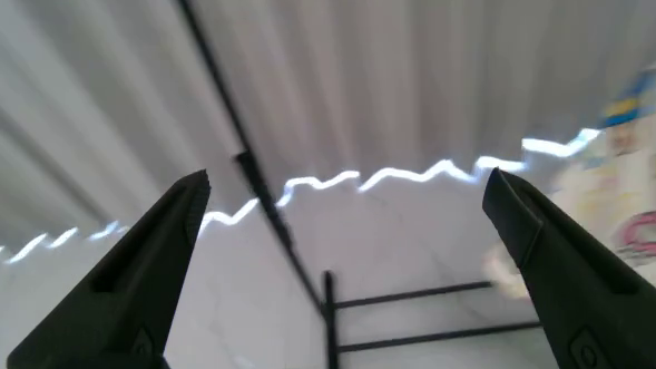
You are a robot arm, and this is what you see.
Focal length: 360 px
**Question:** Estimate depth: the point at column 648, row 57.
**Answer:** I'd say 109.9 cm.

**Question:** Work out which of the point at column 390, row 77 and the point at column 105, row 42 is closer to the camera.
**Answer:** The point at column 105, row 42 sits closer.

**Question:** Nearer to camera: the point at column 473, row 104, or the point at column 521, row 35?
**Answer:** The point at column 521, row 35 is nearer the lens.

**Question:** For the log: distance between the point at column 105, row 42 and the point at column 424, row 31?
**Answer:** Around 85.2 cm.

